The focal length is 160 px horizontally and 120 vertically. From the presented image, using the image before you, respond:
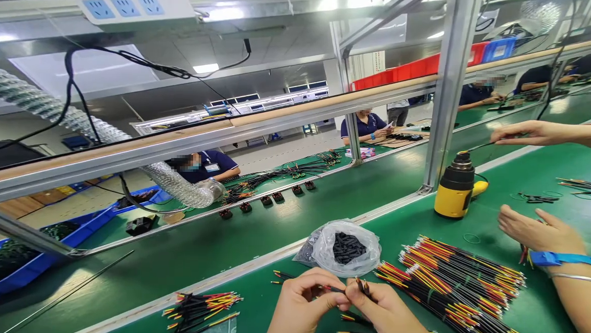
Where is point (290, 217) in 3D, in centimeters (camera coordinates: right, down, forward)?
(-2.3, 31.3, 75.5)

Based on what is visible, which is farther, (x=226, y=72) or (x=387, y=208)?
(x=226, y=72)

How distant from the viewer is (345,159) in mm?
1117

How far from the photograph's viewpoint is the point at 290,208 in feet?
2.574

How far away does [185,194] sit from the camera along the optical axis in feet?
2.072

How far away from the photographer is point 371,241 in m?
0.397

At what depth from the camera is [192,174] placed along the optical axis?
3.869 feet

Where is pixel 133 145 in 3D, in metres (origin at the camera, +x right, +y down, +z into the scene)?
(-0.289, -0.049, 0.302)

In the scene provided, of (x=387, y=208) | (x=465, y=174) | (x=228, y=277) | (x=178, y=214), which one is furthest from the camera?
(x=178, y=214)

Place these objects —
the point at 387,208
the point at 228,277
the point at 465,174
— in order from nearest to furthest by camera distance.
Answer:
the point at 465,174, the point at 228,277, the point at 387,208

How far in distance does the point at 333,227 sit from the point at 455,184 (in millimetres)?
359

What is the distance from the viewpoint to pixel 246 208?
2.588ft

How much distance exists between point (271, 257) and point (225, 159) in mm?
1019

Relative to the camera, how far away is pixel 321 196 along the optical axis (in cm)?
82.0

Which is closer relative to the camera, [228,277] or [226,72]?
[228,277]

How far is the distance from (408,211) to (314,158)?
81.7 cm

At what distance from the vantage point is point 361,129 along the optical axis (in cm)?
141.0

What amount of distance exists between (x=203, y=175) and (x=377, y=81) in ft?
4.156

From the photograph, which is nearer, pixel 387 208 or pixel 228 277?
pixel 228 277

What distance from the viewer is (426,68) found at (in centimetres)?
46.6

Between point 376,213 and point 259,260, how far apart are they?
43.9cm

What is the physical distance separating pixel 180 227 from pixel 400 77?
1.267 m

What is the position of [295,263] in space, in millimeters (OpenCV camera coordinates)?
(1, 364, 457)
